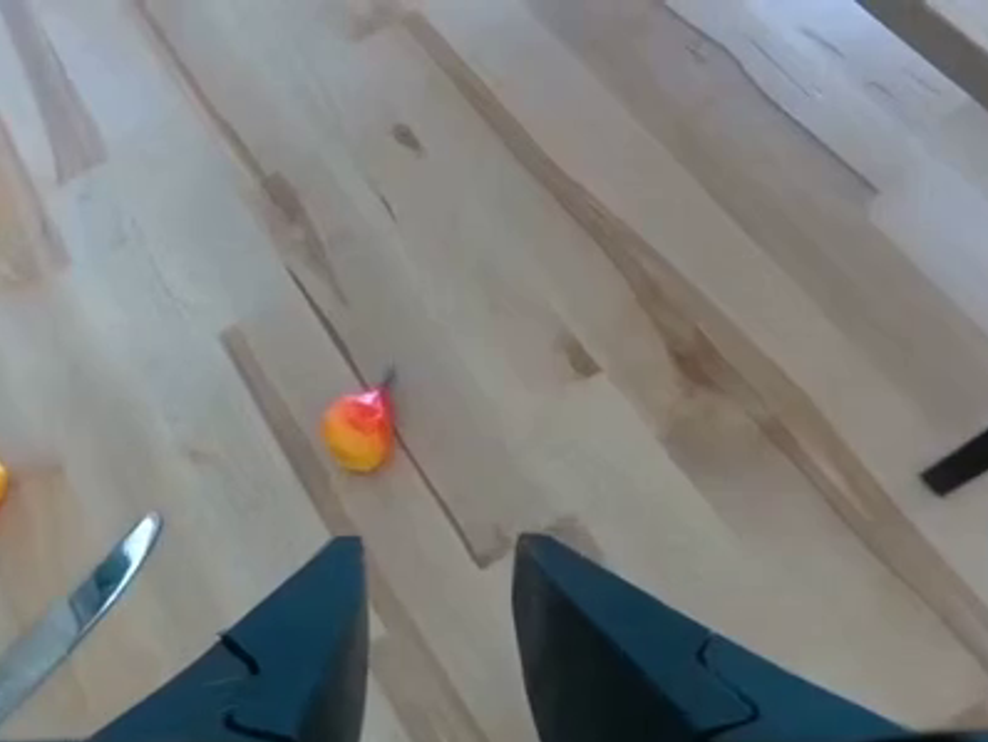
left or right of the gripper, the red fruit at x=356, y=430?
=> left
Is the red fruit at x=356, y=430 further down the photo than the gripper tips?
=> no
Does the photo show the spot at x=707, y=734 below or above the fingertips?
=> below
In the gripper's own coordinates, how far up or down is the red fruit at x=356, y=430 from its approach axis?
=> 2.1 in down
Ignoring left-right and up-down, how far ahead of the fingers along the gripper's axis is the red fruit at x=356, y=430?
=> 8.2 in
